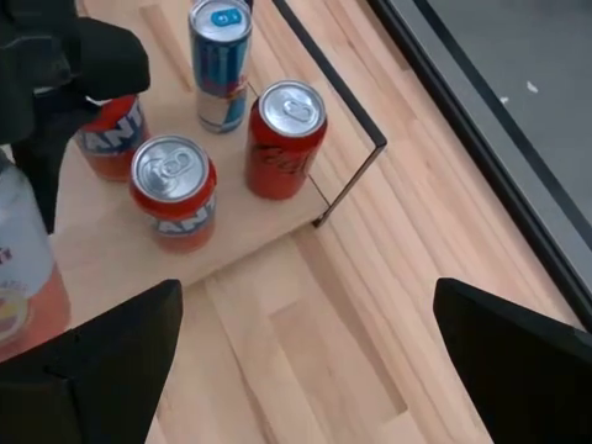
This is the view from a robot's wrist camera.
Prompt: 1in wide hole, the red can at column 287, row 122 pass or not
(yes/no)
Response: No

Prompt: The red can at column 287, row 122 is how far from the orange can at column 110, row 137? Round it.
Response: About 6in

